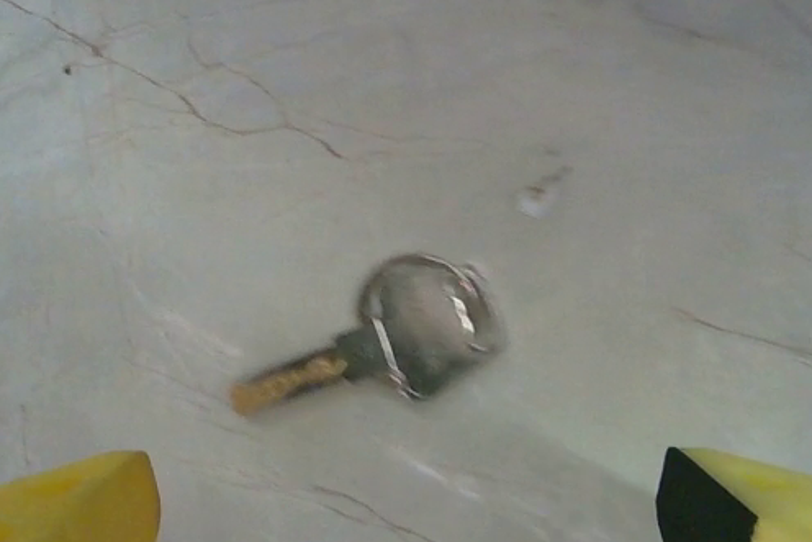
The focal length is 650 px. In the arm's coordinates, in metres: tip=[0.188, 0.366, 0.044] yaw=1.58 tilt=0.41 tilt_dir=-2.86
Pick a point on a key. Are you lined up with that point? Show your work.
Key: pixel (375, 339)
Going straight down, the gripper lands at: (426, 412)
Offset right in the picture ≈ -0.010 m
Offset up in the picture ≈ 0.015 m
Picture right, in the arm's axes = (cos(yaw), sin(yaw)) = (cos(1.58), sin(1.58)) = (-0.009, 1.000)
Picture up, in the arm's axes = (-sin(yaw), cos(yaw)) = (-1.000, -0.009)
Move = offset right × picture right + offset up × picture up = -0.010 × (-0.009, 1.000) + 0.015 × (-1.000, -0.009) = (-0.015, -0.010) m
Goal = tip + move = (0.188, 0.366) + (-0.015, -0.010) = (0.173, 0.356) m
Distance to move = √((-0.015)² + (-0.010)²) = 0.018 m
Lined up (within 0.02 m)? 0.018 < 0.02, so yes
